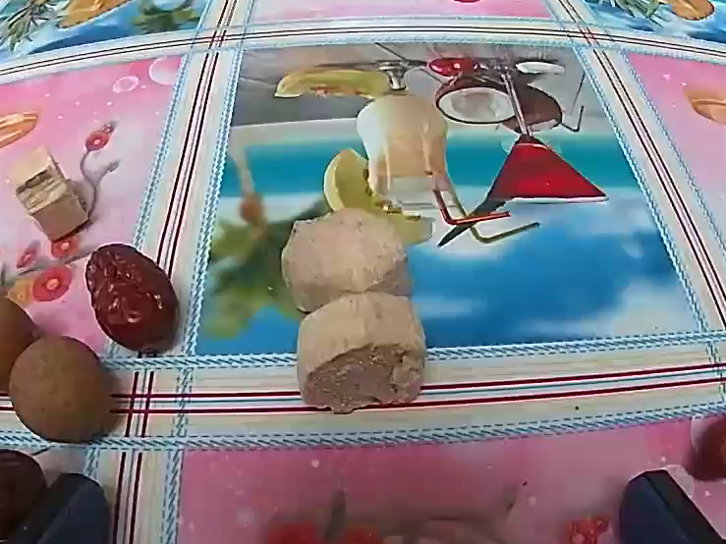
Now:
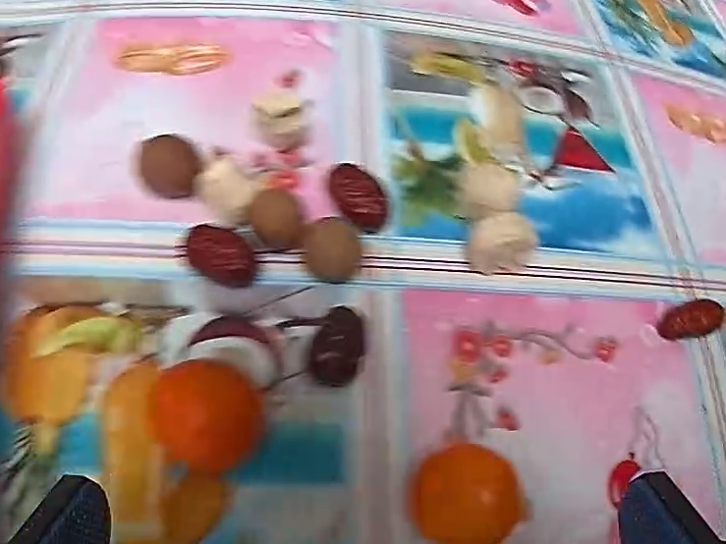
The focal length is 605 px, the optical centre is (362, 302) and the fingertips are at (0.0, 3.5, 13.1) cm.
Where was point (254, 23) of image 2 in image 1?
[84, 74]
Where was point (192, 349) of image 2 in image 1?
out of view
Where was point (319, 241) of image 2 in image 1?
[16, 378]
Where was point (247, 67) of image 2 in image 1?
[54, 130]
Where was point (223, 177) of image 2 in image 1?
out of view
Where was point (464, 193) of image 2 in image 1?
[295, 271]
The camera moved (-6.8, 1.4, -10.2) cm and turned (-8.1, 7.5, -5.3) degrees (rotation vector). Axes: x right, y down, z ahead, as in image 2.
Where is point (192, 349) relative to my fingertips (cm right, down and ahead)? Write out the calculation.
Same point in image 1: out of view, so can't triangulate
Depth ≈ 19.4 cm
Right of the camera = (x − centre x) × depth / focal length = (192 − 362) × 19.4 / 605 = -5.5 cm
Down from the camera = (y − centre y) × depth / focal length = (349 − 302) × 19.4 / 605 = 1.5 cm
Offset = (right, down, depth) − fingertips = (-5.5, 1.5, 19.4) − (0.0, 3.5, 13.1) = (-5.5, -2.0, 6.3) cm
Would closing now pinch that exact spot? no
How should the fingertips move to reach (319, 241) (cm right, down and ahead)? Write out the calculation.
Same point in image 1: (16, 378)
Lens distortion: noticeable, but triangulation still works here
Without the rotation = (16, 378) rotated by (8.1, -7.5, 5.3) degrees = (-99, 256)
Parallax in x = -99 − 319 = -418 px
Pixels from centre = -99 − 362 = -461 px
Depth = (focal length × move right − pixels from centre × move ahead) / parallax = (605 × (-6.8) − (-461) × (-10.2)) / (-418) = (-4114 − 4702.2) / (-418) = -8816.2 / (-418) = 21.1 cm
Right of the camera = (x − centre x) × depth / focal length = (319 − 362) × 21.1 / 605 = -1.5 cm
Down from the camera = (y − centre y) × depth / focal length = (241 − 302) × 21.1 / 605 = -2.1 cm
Offset = (right, down, depth) − fingertips = (-1.5, -2.1, 21.1) − (0.0, 3.5, 13.1) = (-1.5, -5.6, 8.0) cm
Would closing now pinch that exact spot? no
